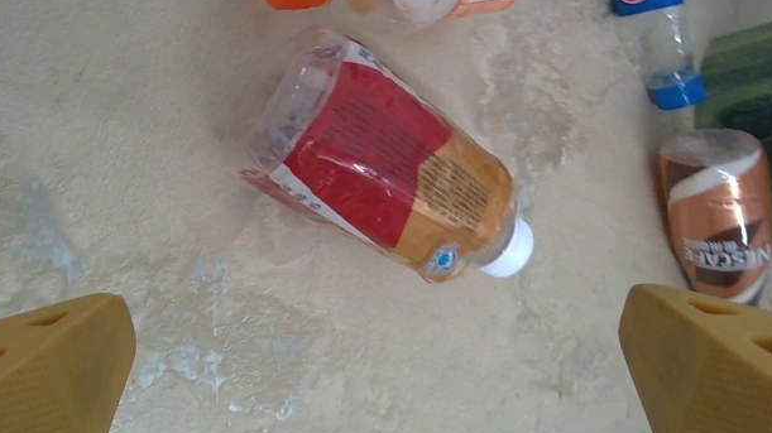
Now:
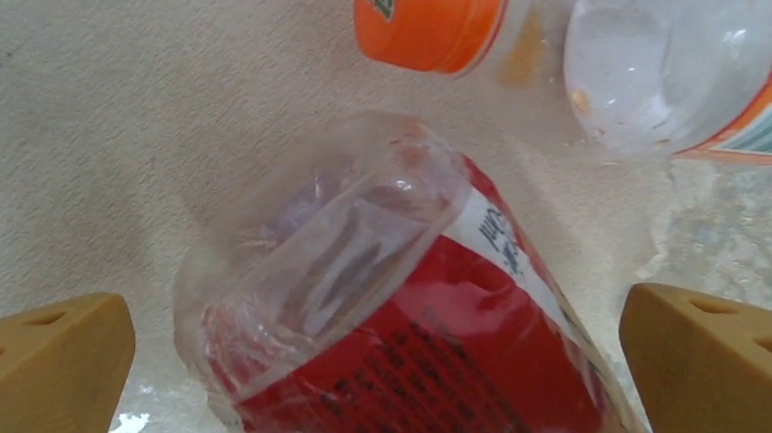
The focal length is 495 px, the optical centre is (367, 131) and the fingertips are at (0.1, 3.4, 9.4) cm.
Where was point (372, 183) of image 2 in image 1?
[304, 53]
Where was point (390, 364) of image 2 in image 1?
[342, 120]
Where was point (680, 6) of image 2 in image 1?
out of view
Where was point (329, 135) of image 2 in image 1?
[270, 65]
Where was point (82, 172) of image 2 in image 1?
[143, 128]
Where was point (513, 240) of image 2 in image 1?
[377, 60]
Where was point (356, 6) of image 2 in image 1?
out of view
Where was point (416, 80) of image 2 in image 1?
[306, 20]
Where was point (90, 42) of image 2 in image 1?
[120, 54]
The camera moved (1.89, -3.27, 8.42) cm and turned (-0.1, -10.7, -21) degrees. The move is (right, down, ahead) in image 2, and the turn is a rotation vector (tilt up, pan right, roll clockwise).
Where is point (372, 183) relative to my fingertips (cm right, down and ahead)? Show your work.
Same point in image 1: (304, 53)
Lens distortion: small
With the camera's turn undone = (304, 53) rotated by (0.1, 10.7, 21) degrees = (427, 52)
Disparity in y = 52 − 183 = -131 px
Pixels from centre = 52 − 131 = -79 px
Depth = (focal length × move down − pixels from centre × move ahead) / disparity = (495 × (-3.27) − (-79) × 8.42) / (-131) = (-1618.65 − (-665.18)) / (-131) = -953.47 / (-131) = 7.3 cm
Right of the camera = (x − centre x) × depth / focal length = (372 − 367) × 7.3 / 495 = 0.1 cm
Down from the camera = (y − centre y) × depth / focal length = (183 − 131) × 7.3 / 495 = 0.8 cm
Offset = (right, down, depth) − fingertips = (0.1, 0.8, 7.3) − (0.1, 3.4, 9.4) = (0.0, -2.6, -2.1) cm
Is that point where the fingertips would close? no
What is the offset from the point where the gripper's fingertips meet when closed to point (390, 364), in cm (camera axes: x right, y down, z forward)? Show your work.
Same point in image 1: (342, 120)
Lens distortion: small
With the camera's turn undone = (342, 120) rotated by (0.1, 10.7, 21) degrees = (439, 128)
Disparity in y = 128 − 364 = -236 px
Pixels from centre = 128 − 131 = -3 px
Depth = (focal length × move down − pixels from centre × move ahead) / disparity = (495 × (-3.27) − (-3) × 8.42) / (-236) = (-1618.65 − (-25.26)) / (-236) = -1593.39 / (-236) = 6.8 cm
Right of the camera = (x − centre x) × depth / focal length = (390 − 367) × 6.8 / 495 = 0.3 cm
Down from the camera = (y − centre y) × depth / focal length = (364 − 131) × 6.8 / 495 = 3.2 cm
Offset = (right, down, depth) − fingertips = (0.3, 3.2, 6.8) − (0.1, 3.4, 9.4) = (0.2, -0.2, -2.6) cm
Is that point where the fingertips would close? maybe
